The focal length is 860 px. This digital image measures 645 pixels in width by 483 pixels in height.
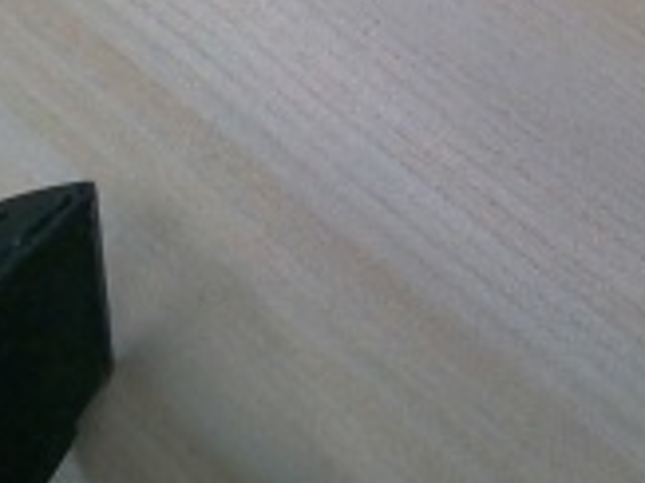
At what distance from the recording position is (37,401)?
0.073 m

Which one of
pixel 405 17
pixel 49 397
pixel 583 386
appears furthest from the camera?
pixel 405 17

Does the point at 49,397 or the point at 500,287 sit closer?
the point at 49,397

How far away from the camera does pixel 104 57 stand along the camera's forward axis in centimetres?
11.8

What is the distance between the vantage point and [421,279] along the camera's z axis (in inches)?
4.01

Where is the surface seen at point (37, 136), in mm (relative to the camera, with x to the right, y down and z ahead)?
(-36, -14, 115)

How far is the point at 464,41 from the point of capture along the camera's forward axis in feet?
0.370

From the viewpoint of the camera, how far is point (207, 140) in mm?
112

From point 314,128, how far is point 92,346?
0.039m

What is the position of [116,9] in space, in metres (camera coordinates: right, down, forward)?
(-0.028, -0.032, 0.121)

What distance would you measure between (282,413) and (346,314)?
0.042 ft

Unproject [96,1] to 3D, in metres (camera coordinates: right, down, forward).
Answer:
(-0.031, -0.034, 0.122)

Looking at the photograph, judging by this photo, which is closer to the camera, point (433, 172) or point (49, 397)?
point (49, 397)

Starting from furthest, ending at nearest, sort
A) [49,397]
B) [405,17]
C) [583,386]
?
[405,17] > [583,386] > [49,397]

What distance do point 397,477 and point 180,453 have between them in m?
0.024

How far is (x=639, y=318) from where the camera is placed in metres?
0.097

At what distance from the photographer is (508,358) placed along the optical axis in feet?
0.319

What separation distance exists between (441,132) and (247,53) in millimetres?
29

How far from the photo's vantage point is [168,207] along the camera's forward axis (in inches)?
4.30

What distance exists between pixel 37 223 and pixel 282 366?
0.120 ft

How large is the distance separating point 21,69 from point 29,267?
5.8 centimetres

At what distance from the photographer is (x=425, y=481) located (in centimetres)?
9.4

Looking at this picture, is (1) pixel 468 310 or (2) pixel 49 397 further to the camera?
(1) pixel 468 310
